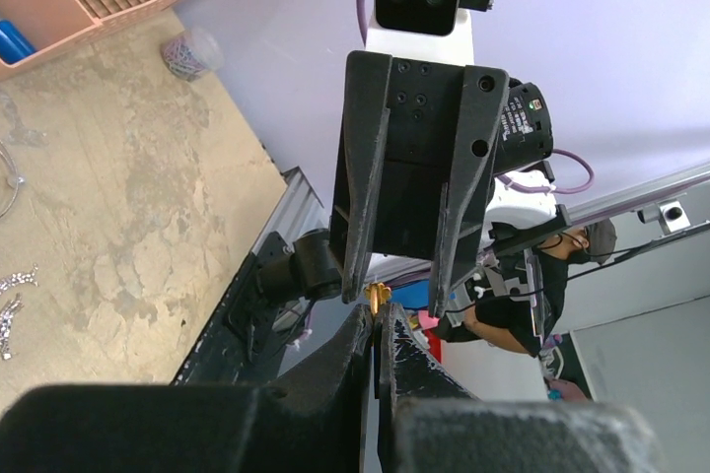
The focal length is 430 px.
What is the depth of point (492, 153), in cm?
20.6
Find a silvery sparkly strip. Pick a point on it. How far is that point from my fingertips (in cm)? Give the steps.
Where the fingertips would meet: pixel (381, 312), depth ≈ 14.8 cm
Silvery sparkly strip: pixel (12, 305), depth ≈ 31.8 cm
Forward = object depth - fingertip depth = 31.8 - 14.8 = 17.0 cm
Right of the fingertips ≈ -28.9 cm
Down from the fingertips ≈ 2.5 cm
Distance = sqrt(forward^2 + right^2 + down^2) = sqrt(17.0^2 + (-28.9)^2 + 2.5^2) = 33.6 cm
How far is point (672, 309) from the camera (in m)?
3.010
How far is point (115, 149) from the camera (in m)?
0.451
